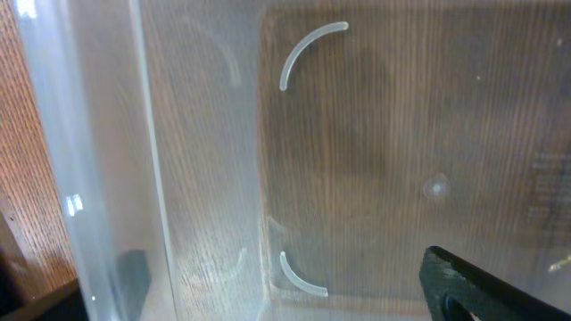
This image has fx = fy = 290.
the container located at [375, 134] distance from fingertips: 3 in
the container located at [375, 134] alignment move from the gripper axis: right: 2 in and up: 1 in
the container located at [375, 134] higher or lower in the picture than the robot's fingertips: higher
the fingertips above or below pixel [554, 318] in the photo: above
